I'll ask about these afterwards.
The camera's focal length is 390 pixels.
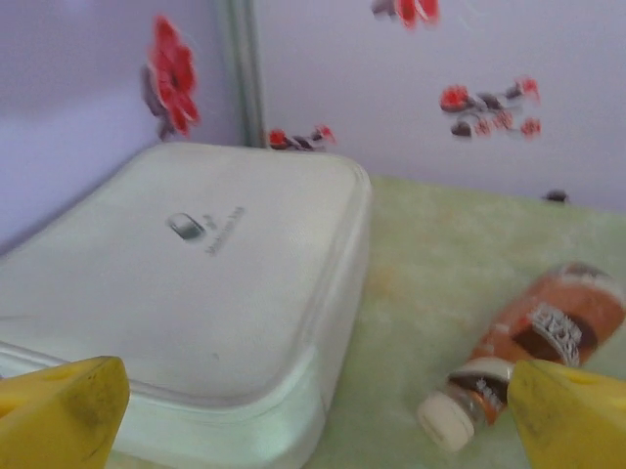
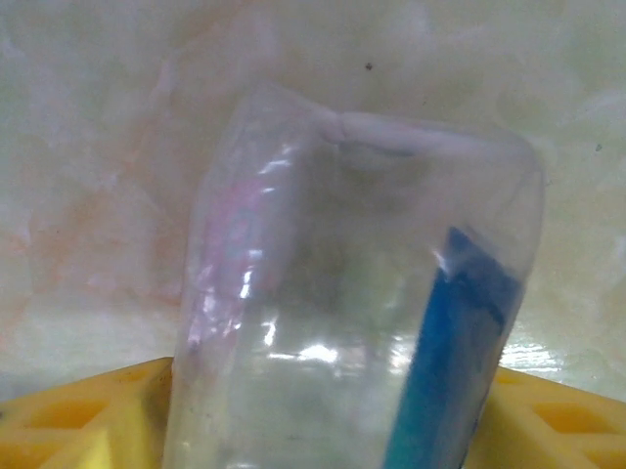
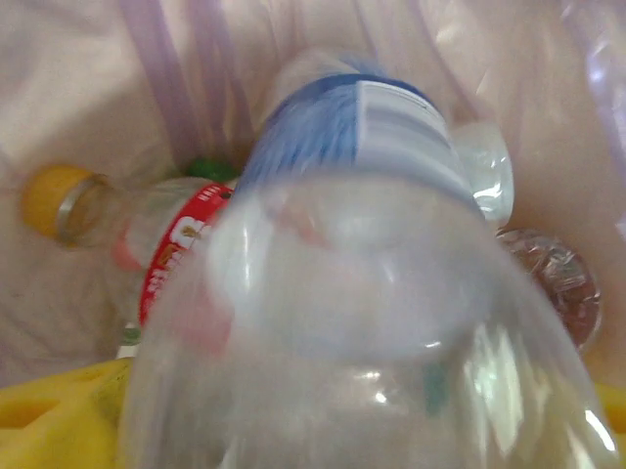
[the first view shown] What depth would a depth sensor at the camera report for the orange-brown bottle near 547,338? Approximately 24.1 cm
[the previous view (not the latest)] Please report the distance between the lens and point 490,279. Approximately 10.2 cm
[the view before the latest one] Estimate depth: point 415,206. Approximately 9.9 cm
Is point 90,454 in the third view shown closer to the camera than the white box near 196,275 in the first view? Yep
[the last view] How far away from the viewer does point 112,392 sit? Approximately 7.8 cm
